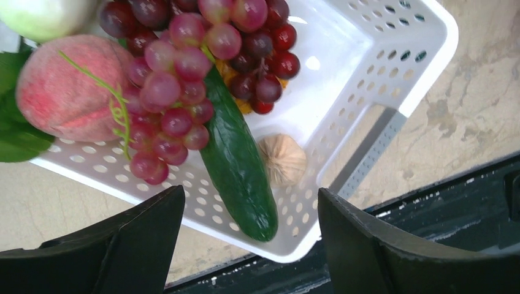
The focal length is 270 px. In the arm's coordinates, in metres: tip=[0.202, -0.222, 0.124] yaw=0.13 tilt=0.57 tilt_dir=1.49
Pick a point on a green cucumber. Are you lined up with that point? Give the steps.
Green cucumber: pixel (236, 165)
Where the gripper would land: (245, 167)
Gap right in the image ≈ -0.006 m
Gap up in the image ≈ 0.002 m
Image right, in the arm's axes = (cos(yaw), sin(yaw)) = (cos(0.13), sin(0.13)) = (0.992, 0.130)
Image up, in the arm's axes = (-sin(yaw), cos(yaw)) = (-0.130, 0.992)
Move = gap right * image right + gap up * image up = -0.006 * (0.992, 0.130) + 0.002 * (-0.130, 0.992) = (-0.006, 0.001) m
Target = tip + move = (0.202, -0.222) + (-0.006, 0.001) = (0.196, -0.221) m
Length of the move = sqrt((-0.006)^2 + 0.001^2) = 0.006 m
Lined up (within 0.02 m)? 0.006 < 0.02, so yes
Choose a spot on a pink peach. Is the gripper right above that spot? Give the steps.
Pink peach: pixel (64, 89)
Where the gripper would land: (245, 167)
Gap right in the image ≈ -0.103 m
Gap up in the image ≈ 0.054 m
Image right, in the arm's axes = (cos(yaw), sin(yaw)) = (cos(0.13), sin(0.13)) = (0.992, 0.130)
Image up, in the arm's axes = (-sin(yaw), cos(yaw)) = (-0.130, 0.992)
Move = gap right * image right + gap up * image up = -0.103 * (0.992, 0.130) + 0.054 * (-0.130, 0.992) = (-0.109, 0.040) m
Target = tip + move = (0.202, -0.222) + (-0.109, 0.040) = (0.093, -0.182) m
Length of the move = sqrt((-0.109)^2 + 0.040^2) = 0.116 m
Lined up (within 0.02 m)? 0.116 >= 0.02, so no
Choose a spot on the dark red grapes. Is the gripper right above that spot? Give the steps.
Dark red grapes: pixel (243, 86)
Where the gripper would land: (245, 167)
Gap right in the image ≈ 0.001 m
Gap up in the image ≈ 0.053 m
Image right, in the arm's axes = (cos(yaw), sin(yaw)) = (cos(0.13), sin(0.13)) = (0.992, 0.130)
Image up, in the arm's axes = (-sin(yaw), cos(yaw)) = (-0.130, 0.992)
Move = gap right * image right + gap up * image up = 0.001 * (0.992, 0.130) + 0.053 * (-0.130, 0.992) = (-0.006, 0.053) m
Target = tip + move = (0.202, -0.222) + (-0.006, 0.053) = (0.196, -0.169) m
Length of the move = sqrt((-0.006)^2 + 0.053^2) = 0.053 m
Lined up (within 0.02 m)? 0.053 >= 0.02, so no
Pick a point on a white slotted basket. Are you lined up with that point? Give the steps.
White slotted basket: pixel (392, 61)
Where the gripper would land: (245, 167)
Gap right in the image ≈ 0.120 m
Gap up in the image ≈ 0.074 m
Image right, in the arm's axes = (cos(yaw), sin(yaw)) = (cos(0.13), sin(0.13)) = (0.992, 0.130)
Image up, in the arm's axes = (-sin(yaw), cos(yaw)) = (-0.130, 0.992)
Move = gap right * image right + gap up * image up = 0.120 * (0.992, 0.130) + 0.074 * (-0.130, 0.992) = (0.109, 0.089) m
Target = tip + move = (0.202, -0.222) + (0.109, 0.089) = (0.311, -0.133) m
Length of the move = sqrt(0.109^2 + 0.089^2) = 0.141 m
Lined up (within 0.02 m)? 0.141 >= 0.02, so no
